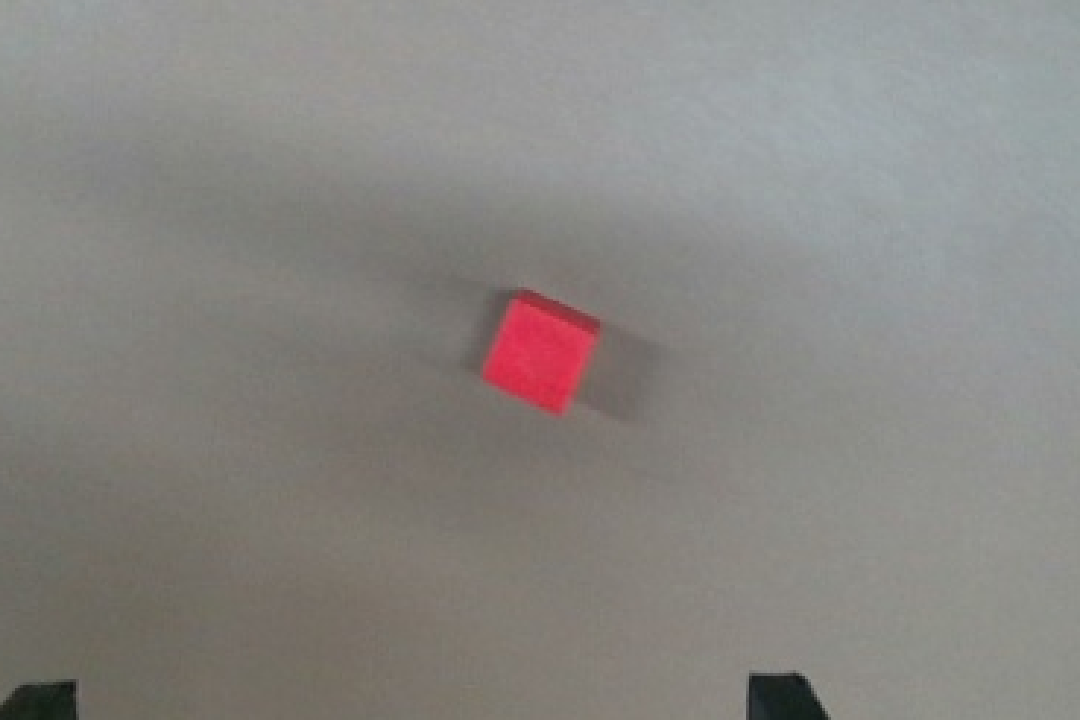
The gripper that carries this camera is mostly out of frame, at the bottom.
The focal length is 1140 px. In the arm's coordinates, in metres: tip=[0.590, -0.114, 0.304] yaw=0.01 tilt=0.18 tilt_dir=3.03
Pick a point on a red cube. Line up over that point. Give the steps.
Red cube: pixel (545, 340)
Where the gripper would land: (582, 369)
Error right in the picture ~ -0.014 m
Error up in the picture ~ 0.011 m
Picture right, in the arm's axes = (cos(yaw), sin(yaw)) = (cos(0.01), sin(0.01)) = (1.000, 0.010)
Picture up, in the arm's axes = (-sin(yaw), cos(yaw)) = (-0.010, 1.000)
Move = error right * picture right + error up * picture up = -0.014 * (1.000, 0.010) + 0.011 * (-0.010, 1.000) = (-0.014, 0.011) m
Goal = tip + move = (0.590, -0.114) + (-0.014, 0.011) = (0.576, -0.103) m
Length of the move = sqrt((-0.014)**2 + 0.011**2) = 0.018 m
Lined up already (within 0.02 m)? 0.018 < 0.02, so yes
